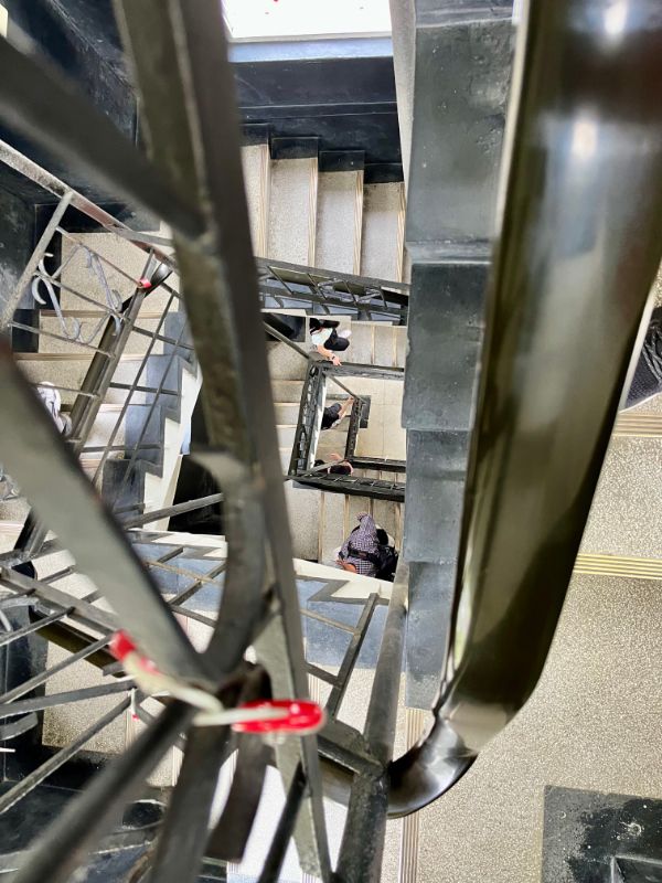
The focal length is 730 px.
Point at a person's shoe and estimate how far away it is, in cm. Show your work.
Position in the image: (54, 406)
Edge pixels: (42, 382), (68, 434)
Size in pixels = √((68 − 42)² + (434 − 382)²) = 58 px
Actual size ≈ 18.0 cm
Distance = focal length × actual size ÷ size in pixels = 730 × 18.0 ÷ 58 = 226.6 cm
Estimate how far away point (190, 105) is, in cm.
58.5
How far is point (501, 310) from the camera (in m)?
0.677
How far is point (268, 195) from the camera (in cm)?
282.6
